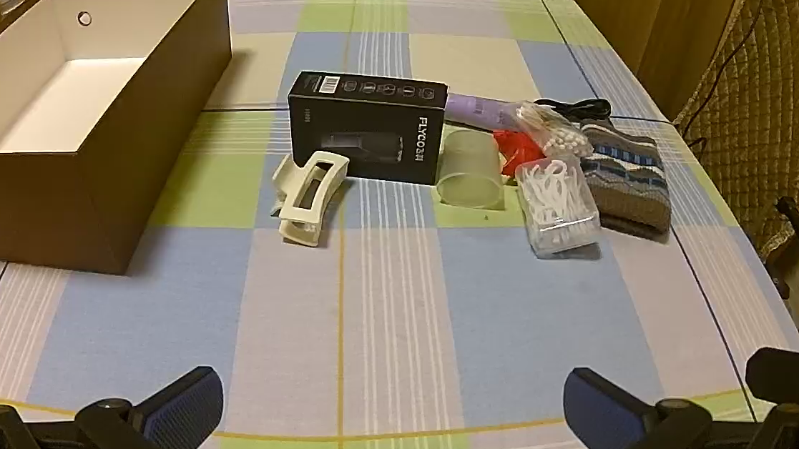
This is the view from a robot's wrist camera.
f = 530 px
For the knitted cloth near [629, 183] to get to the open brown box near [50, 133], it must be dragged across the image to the left.
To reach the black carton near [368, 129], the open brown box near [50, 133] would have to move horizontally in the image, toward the right.
